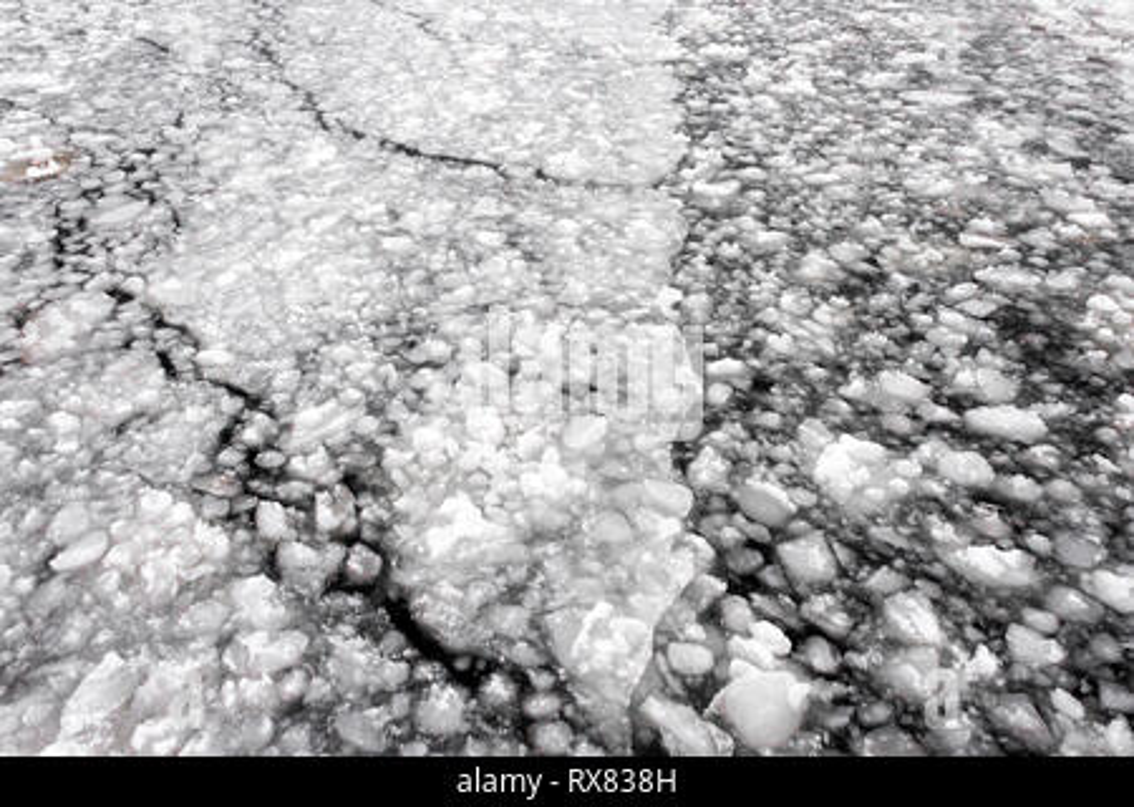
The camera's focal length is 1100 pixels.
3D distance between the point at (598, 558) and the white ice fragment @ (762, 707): 3.1 ft.
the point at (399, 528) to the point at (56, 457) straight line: 5.5 ft.
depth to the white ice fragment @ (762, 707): 13.4 ft.
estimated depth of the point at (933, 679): 13.7 ft.
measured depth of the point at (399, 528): 15.7 ft.
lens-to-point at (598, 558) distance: 15.2 ft.
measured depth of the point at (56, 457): 16.7 ft.
